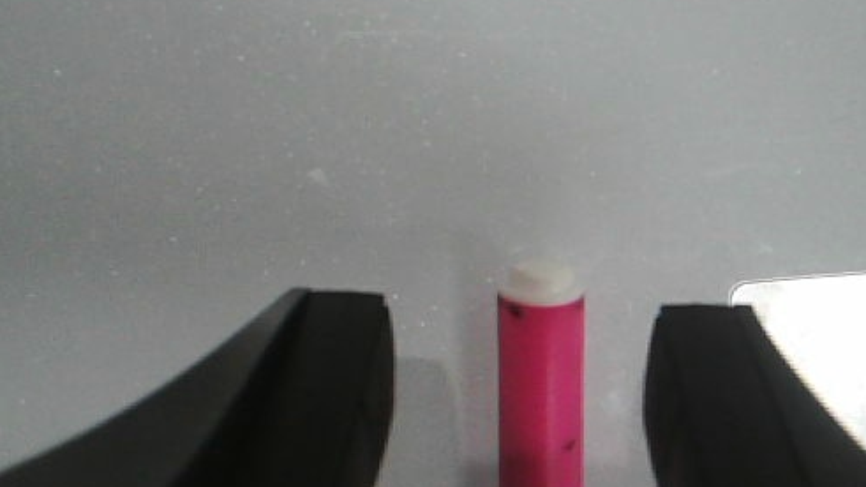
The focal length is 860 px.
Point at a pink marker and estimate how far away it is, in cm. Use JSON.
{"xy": [542, 300], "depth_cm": 15.3}
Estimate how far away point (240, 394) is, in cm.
8.6
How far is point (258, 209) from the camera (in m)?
0.16
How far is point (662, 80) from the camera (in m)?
0.16
